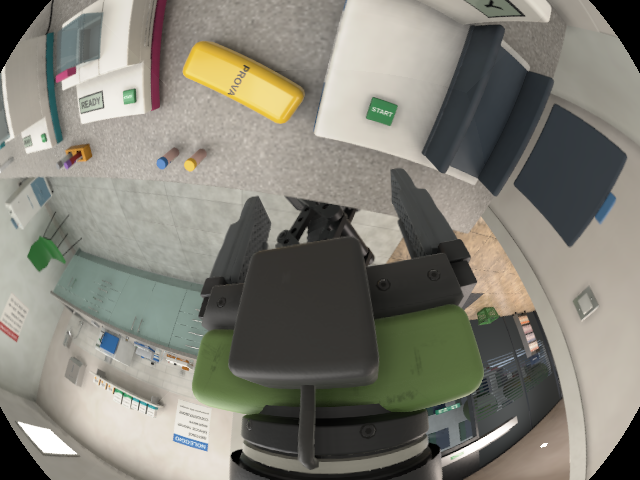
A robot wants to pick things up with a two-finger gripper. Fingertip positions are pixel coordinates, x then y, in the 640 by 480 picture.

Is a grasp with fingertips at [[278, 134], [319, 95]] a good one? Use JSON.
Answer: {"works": false, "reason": "slips"}

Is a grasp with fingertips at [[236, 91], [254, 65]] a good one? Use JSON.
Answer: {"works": false, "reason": "too_narrow"}

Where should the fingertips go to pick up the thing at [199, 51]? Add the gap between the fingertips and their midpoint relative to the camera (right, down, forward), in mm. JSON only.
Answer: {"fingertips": [[232, 101], [259, 54]], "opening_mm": 80, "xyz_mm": [-104, -224, 231]}

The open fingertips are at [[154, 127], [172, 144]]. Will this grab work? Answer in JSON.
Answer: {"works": false, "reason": "finger_hits_object"}

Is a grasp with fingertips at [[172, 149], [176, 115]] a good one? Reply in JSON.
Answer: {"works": false, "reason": "finger_hits_object"}

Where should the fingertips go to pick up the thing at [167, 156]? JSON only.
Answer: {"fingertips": [[164, 147], [176, 164]]}

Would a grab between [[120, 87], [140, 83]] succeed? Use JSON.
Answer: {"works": false, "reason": "slips"}

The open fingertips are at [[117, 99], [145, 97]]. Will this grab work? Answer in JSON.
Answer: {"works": true}

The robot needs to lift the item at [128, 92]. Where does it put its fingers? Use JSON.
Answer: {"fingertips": [[120, 98], [141, 94]]}

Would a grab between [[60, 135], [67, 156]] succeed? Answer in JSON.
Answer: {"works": false, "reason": "finger_hits_object"}

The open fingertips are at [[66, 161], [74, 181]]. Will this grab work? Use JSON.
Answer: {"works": false, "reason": "finger_hits_object"}

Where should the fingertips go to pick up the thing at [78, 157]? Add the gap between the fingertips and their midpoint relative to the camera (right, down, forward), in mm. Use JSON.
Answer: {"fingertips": [[61, 153], [79, 163]], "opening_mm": 89, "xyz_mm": [-580, -189, 232]}

